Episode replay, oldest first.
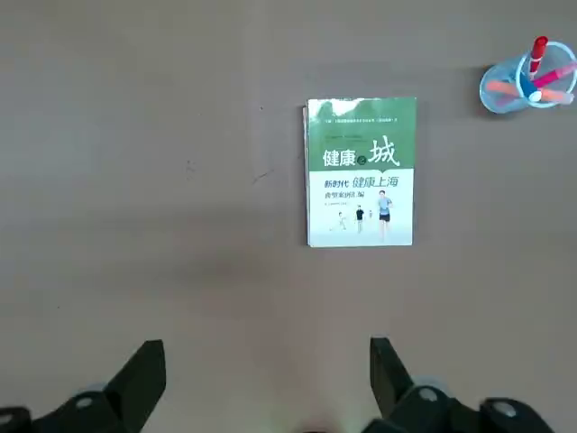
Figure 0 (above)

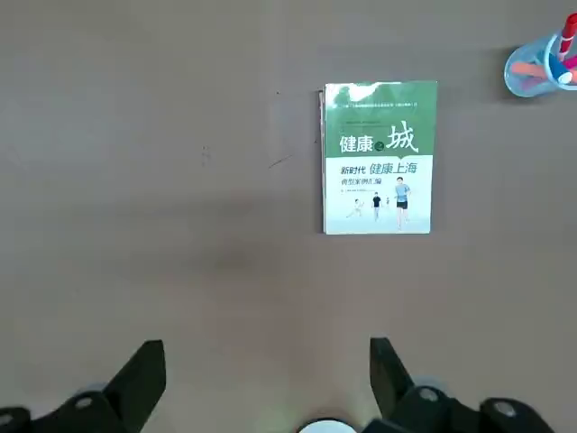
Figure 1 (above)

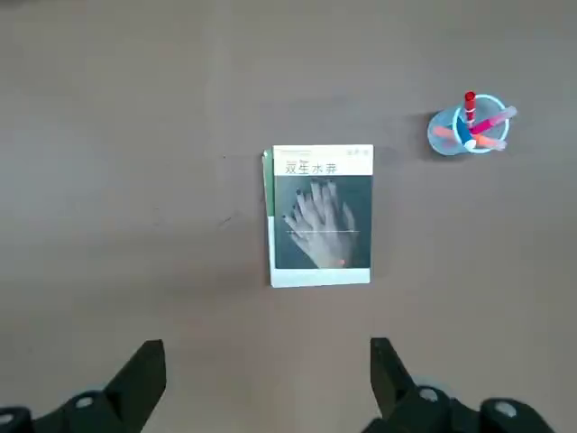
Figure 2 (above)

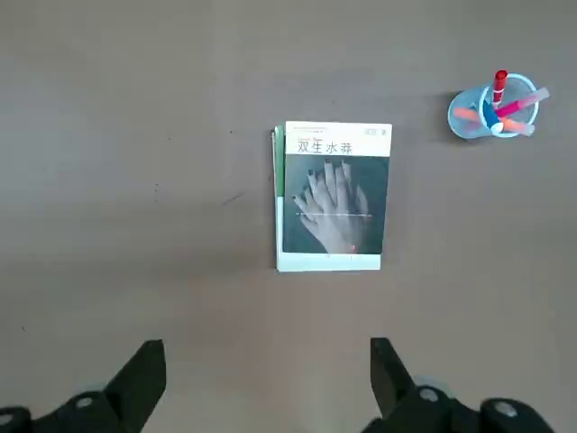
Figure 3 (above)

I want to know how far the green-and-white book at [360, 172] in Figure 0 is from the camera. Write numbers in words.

five hundred seventy-one millimetres

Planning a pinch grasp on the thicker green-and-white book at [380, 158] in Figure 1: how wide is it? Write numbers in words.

one hundred seventy-nine millimetres

